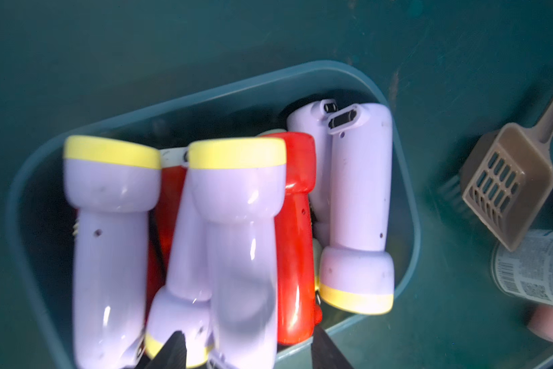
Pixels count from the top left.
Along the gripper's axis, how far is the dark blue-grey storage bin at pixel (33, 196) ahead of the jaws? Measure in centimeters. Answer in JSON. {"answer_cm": 5.1}
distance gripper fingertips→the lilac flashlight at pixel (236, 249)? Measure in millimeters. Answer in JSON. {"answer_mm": 30}
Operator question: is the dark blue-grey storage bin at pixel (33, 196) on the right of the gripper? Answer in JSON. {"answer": false}
